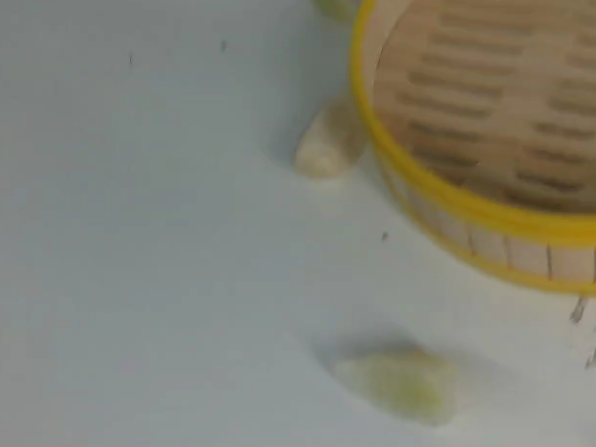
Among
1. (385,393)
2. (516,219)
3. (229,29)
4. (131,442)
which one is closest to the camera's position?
(516,219)

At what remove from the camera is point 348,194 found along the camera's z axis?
0.462 m

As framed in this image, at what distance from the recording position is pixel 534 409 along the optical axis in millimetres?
379

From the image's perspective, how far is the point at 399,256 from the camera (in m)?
0.435

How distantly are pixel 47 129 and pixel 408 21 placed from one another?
233mm

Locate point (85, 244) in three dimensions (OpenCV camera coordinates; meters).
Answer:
(-0.118, 0.012, 0.495)

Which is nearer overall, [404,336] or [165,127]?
[404,336]

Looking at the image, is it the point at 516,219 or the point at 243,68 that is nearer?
the point at 516,219

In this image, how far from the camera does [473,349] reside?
400 millimetres

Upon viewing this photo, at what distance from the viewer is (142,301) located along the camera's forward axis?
0.465m

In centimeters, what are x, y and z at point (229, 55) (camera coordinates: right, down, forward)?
(-4.1, -10.1, 53.1)

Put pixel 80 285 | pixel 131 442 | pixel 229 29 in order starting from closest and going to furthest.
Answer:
pixel 131 442 < pixel 80 285 < pixel 229 29

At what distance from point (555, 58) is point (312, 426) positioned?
216 mm

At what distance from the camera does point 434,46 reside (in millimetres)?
460

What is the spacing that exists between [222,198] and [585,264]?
7.90 inches

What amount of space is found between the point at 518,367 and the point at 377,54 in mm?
176

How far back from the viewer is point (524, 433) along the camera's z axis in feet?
1.230

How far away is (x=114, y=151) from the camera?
0.522 metres

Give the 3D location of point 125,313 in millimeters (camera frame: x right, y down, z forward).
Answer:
(-91, 47, 465)

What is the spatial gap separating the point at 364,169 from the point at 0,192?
22.4 centimetres

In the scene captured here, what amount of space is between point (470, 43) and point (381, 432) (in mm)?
205

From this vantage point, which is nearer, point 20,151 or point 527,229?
point 527,229

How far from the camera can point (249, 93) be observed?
51.2 cm
